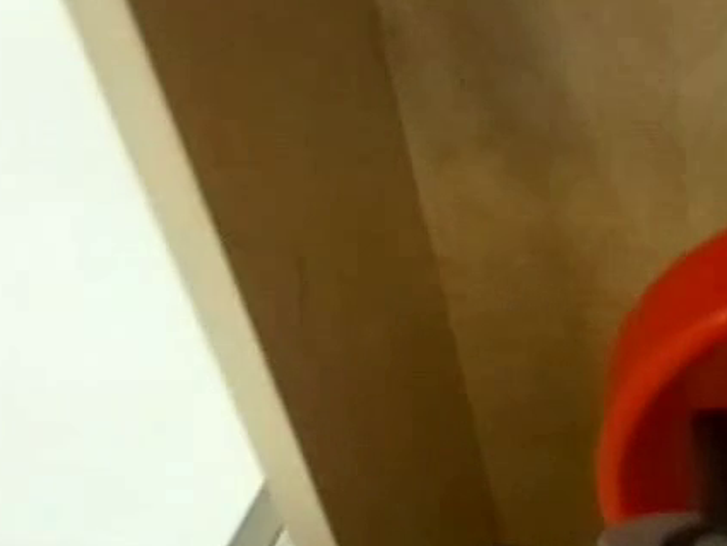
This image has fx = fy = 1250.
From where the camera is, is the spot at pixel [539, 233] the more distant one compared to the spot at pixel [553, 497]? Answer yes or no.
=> No
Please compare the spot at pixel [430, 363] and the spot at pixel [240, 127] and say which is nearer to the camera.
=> spot at pixel [240, 127]
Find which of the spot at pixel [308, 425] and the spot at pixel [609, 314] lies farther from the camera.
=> spot at pixel [609, 314]
